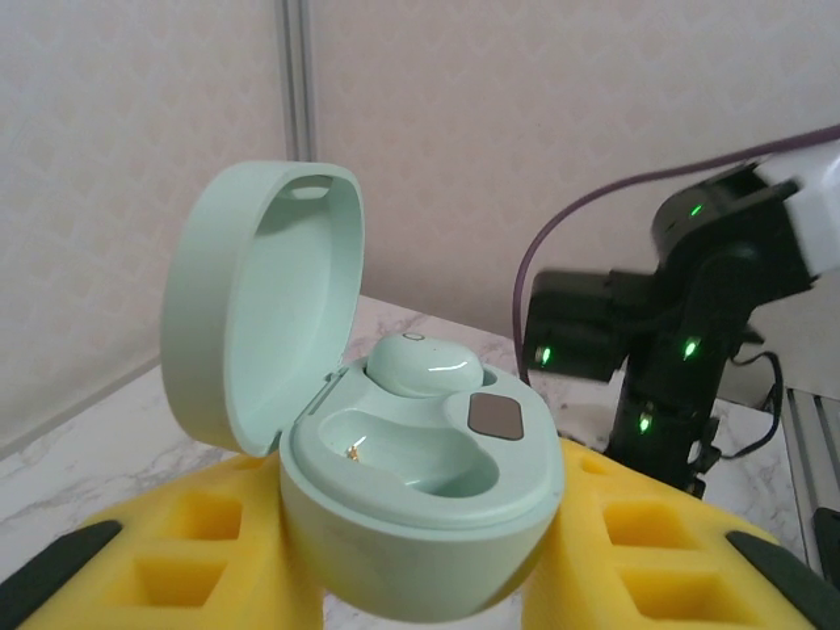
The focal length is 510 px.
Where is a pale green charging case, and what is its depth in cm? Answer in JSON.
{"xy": [420, 525], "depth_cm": 5.4}
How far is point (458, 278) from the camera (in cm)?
80.4
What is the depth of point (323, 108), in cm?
77.8
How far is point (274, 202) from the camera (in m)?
0.08
